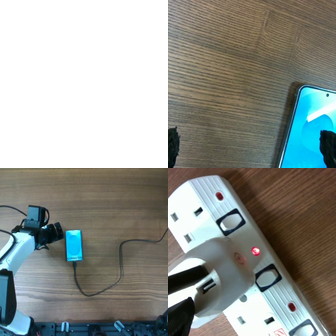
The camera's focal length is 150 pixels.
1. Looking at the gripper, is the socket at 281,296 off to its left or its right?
Right
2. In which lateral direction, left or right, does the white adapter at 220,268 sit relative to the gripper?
Left
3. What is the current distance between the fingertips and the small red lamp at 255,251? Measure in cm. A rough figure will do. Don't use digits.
Five centimetres
